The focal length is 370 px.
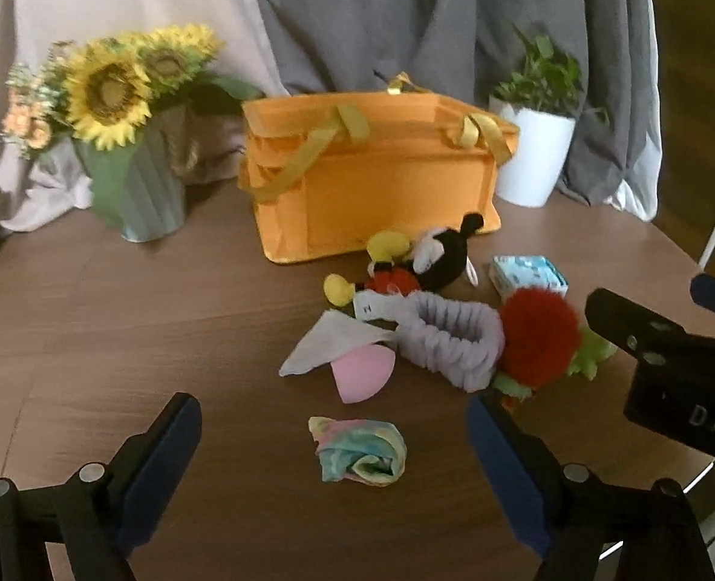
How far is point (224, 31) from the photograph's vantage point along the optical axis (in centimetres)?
40.3

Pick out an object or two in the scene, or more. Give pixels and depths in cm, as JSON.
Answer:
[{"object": "orange bin", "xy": [372, 181], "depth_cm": 35.8}]

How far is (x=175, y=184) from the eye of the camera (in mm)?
407

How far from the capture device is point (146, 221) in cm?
40.4

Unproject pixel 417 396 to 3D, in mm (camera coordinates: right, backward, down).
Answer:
(45, -267, 79)

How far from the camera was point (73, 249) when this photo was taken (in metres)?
0.41

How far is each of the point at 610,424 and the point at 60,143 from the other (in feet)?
1.87

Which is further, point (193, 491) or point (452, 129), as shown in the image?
point (452, 129)

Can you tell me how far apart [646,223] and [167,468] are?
0.79 meters

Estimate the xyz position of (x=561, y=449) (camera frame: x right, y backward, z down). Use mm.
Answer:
(153, -228, 116)

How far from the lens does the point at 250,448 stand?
0.23 meters

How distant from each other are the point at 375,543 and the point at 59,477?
0.756ft

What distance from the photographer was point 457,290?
0.36 meters

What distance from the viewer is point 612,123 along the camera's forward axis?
0.47 m

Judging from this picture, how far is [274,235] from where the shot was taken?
37.3 cm

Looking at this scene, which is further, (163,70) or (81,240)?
(81,240)

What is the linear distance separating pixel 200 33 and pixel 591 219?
0.64 meters

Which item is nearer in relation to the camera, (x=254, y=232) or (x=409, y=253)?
(x=409, y=253)
